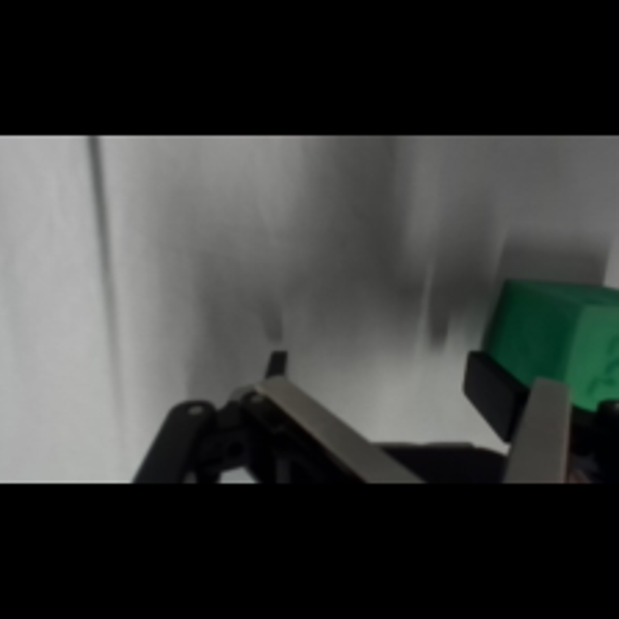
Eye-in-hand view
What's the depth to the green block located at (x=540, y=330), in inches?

6 inches.

